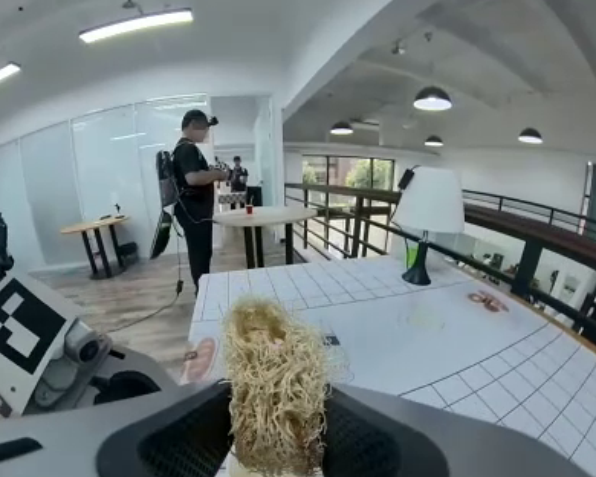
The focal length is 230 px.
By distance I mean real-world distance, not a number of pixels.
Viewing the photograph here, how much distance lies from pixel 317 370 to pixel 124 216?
12.397 feet

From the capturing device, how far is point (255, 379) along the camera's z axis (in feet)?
0.285

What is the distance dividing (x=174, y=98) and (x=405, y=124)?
4.998 metres

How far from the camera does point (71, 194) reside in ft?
8.836

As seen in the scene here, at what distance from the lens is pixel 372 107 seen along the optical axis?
4.994 m

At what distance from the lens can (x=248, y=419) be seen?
80 millimetres

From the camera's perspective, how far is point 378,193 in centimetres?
158.6

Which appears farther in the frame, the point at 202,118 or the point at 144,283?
the point at 144,283

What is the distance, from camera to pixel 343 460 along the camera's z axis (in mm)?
66

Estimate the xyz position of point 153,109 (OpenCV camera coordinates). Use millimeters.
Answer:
(-2049, -1969, 2860)

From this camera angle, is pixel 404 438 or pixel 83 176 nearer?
pixel 404 438

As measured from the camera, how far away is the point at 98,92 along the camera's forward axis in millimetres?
2464

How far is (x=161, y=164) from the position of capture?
157.5 cm

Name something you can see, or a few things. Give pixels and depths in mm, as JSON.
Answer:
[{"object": "scrubber", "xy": [275, 402], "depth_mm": 84}, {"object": "person", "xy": [194, 179], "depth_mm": 1586}]

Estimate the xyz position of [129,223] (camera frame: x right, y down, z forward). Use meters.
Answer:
(-2.615, -0.298, 3.093)

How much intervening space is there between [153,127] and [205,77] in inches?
41.12

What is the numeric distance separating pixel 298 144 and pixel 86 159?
4.228 m

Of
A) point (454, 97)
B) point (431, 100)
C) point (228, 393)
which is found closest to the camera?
point (228, 393)
